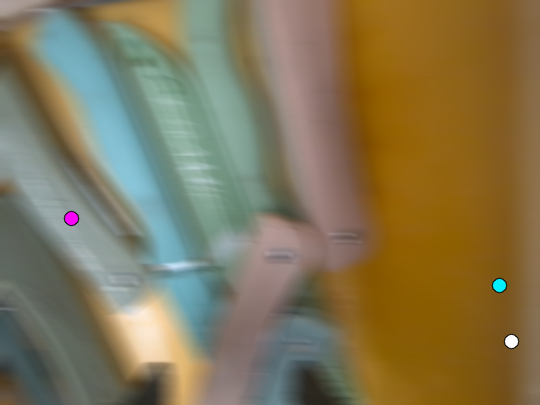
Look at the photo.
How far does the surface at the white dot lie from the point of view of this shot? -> 8.1 centimeters
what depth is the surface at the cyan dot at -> 8.1 centimeters
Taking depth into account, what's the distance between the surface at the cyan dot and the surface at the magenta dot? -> 12.7 centimeters
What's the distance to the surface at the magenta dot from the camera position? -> 9.3 centimeters
